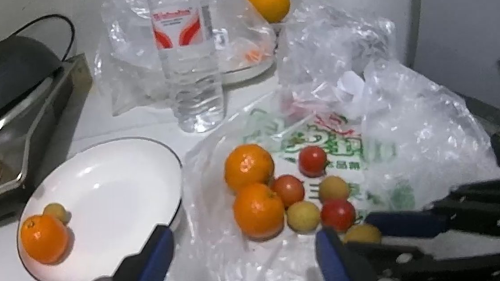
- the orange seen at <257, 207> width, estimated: 3.5cm.
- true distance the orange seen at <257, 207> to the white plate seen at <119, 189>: 15.2cm.
